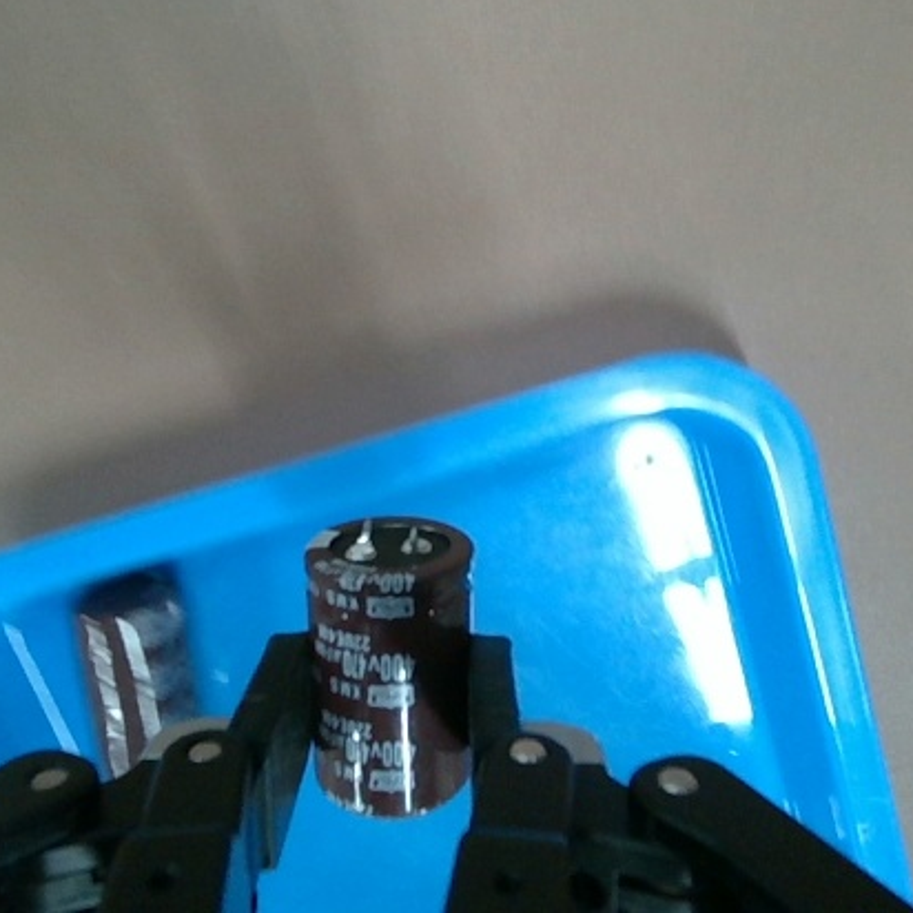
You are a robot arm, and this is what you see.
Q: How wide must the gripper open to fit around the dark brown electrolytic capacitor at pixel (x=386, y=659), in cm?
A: 2.7 centimeters
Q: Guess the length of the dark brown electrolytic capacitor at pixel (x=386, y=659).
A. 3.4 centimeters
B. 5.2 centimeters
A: B
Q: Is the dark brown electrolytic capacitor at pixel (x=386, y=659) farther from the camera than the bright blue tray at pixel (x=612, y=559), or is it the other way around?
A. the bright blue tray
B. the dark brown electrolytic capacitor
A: A
